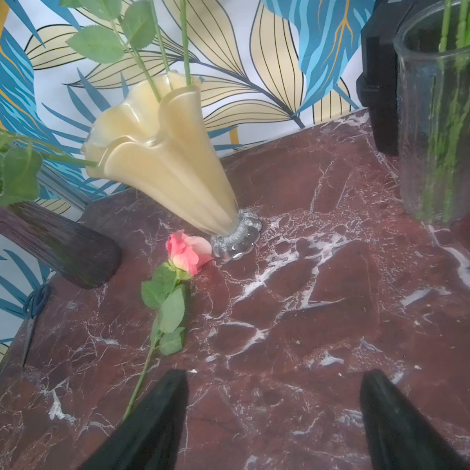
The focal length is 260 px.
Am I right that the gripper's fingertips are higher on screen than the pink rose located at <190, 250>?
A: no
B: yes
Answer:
A
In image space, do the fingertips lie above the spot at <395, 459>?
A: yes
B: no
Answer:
A
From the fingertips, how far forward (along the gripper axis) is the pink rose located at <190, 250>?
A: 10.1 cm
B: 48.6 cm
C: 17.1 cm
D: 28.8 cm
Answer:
D
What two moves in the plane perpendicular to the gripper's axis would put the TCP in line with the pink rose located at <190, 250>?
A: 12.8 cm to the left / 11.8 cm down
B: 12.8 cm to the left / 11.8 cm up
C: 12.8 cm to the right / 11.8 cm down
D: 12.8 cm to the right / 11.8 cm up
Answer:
A
